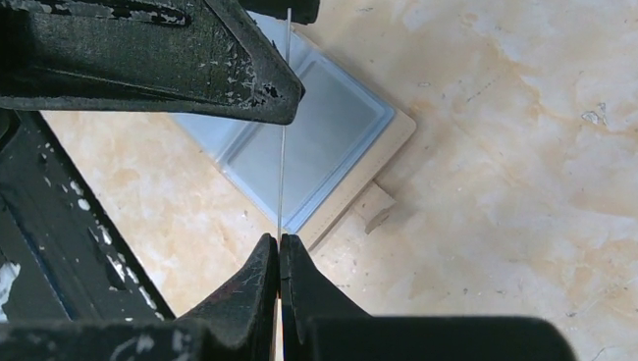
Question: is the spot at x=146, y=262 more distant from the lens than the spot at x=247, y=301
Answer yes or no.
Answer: yes

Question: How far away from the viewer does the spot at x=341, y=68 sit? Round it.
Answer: around 10 in

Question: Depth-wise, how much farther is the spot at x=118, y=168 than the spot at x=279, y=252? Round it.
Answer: around 7 in

